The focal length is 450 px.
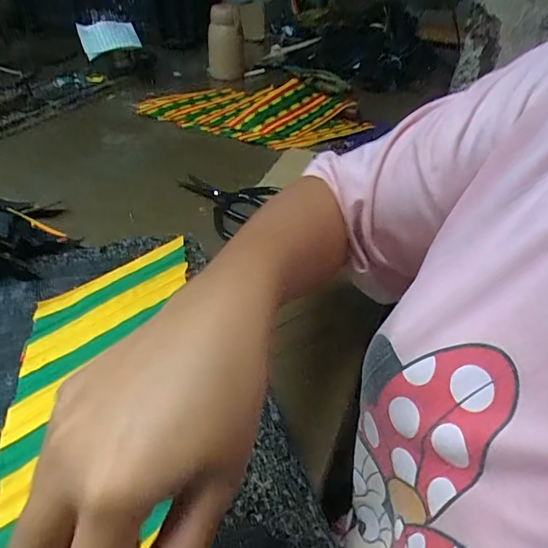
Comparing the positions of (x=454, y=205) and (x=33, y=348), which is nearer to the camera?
(x=454, y=205)

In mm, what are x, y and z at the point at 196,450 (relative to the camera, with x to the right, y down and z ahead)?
(-26, 60, 155)

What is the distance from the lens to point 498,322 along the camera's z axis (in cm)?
21.8

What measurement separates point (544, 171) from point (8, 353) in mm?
427

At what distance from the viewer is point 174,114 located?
0.838 m

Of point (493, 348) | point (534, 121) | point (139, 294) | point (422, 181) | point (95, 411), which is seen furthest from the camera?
point (139, 294)

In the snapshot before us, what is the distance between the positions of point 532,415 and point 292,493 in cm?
19.4

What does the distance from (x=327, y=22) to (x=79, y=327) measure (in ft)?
3.360

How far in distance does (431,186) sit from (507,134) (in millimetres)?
54

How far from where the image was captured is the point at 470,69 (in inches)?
22.78

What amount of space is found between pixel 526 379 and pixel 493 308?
37 millimetres

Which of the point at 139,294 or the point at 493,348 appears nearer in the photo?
the point at 493,348

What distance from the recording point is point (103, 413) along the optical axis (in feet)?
0.526

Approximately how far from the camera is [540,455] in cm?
18.2

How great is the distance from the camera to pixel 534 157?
0.769 ft

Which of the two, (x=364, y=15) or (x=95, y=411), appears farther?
(x=364, y=15)

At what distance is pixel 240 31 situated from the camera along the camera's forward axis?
1.083 m

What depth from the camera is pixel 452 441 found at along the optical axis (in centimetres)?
22.3

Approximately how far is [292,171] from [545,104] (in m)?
0.530

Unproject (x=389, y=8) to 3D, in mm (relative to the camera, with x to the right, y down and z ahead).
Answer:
(271, -623, 1063)

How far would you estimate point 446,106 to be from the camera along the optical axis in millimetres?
294

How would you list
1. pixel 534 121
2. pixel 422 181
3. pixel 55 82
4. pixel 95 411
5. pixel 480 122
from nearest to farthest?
pixel 95 411 → pixel 534 121 → pixel 480 122 → pixel 422 181 → pixel 55 82

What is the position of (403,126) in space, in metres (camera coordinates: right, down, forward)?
(0.089, -0.101, 0.312)
